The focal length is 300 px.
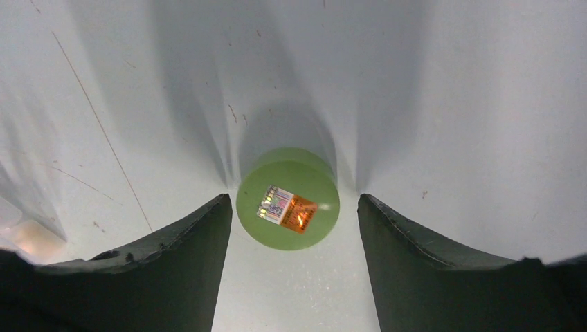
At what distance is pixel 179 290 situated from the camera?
0.082 metres

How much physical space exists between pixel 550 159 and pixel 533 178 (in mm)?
12

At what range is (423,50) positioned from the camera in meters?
0.130

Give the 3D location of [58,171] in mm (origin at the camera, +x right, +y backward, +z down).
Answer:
(-125, -155, 2)

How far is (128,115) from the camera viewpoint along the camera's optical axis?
143 millimetres

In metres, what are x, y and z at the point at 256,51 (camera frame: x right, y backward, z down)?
(-0.018, -0.132, -0.051)

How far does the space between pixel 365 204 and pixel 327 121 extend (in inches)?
1.67

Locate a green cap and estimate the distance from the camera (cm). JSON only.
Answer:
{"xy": [289, 206], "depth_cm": 13.9}

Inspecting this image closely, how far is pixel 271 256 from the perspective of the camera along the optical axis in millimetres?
169

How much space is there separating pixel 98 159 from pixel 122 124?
0.024 metres

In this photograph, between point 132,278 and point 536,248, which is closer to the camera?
point 132,278

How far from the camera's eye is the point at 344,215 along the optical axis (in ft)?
0.519

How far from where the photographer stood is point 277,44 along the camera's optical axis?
0.429 ft

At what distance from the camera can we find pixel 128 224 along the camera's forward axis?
16.5 cm

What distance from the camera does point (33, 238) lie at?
16.8 centimetres

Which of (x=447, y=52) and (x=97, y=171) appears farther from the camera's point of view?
(x=97, y=171)

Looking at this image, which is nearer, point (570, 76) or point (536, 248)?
point (570, 76)

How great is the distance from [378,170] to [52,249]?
19.0 cm
